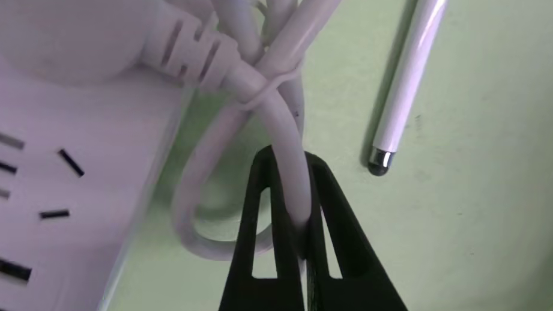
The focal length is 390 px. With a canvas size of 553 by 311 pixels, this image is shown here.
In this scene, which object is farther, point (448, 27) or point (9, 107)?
point (448, 27)

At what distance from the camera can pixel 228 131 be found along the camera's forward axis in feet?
0.348

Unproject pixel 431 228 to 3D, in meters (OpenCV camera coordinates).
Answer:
(0.069, 0.033, 0.176)

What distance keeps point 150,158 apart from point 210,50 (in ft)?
0.107

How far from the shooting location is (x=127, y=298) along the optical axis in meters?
0.139

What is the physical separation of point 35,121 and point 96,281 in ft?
0.150

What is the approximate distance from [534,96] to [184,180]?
5.90 inches

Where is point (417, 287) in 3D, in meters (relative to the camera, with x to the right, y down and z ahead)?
(0.067, 0.063, 0.186)

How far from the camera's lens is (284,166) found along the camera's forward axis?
0.332 feet

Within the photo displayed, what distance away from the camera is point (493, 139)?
0.556ft

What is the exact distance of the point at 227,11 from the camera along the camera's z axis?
0.274 feet

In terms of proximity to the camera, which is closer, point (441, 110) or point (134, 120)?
point (134, 120)

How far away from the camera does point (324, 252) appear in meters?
0.094

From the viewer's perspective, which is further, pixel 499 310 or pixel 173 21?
pixel 499 310

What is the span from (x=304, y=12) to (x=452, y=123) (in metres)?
0.098

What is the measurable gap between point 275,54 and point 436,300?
16.3 centimetres

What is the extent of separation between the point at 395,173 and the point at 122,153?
109mm

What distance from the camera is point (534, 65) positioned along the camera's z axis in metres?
0.163

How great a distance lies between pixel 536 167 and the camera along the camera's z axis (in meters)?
0.184

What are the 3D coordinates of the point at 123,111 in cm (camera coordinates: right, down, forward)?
(-3.4, -1.0, 8.6)

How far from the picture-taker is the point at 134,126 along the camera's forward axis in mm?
88

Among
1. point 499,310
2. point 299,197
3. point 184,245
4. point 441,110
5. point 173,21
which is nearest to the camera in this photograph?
point 173,21

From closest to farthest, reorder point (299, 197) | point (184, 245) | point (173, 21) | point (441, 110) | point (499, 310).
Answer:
point (173, 21)
point (299, 197)
point (184, 245)
point (441, 110)
point (499, 310)
